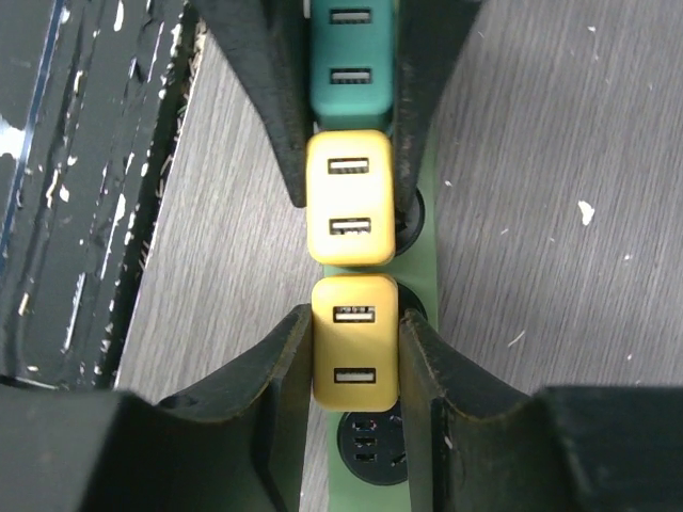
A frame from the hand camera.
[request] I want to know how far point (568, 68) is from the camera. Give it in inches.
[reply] 8.0 inches
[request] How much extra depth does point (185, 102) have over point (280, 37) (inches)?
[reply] 4.5 inches
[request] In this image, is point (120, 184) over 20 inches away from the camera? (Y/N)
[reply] N
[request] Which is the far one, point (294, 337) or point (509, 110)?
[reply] Point (509, 110)
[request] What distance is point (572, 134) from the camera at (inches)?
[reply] 7.9 inches
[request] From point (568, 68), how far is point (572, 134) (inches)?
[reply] 1.2 inches
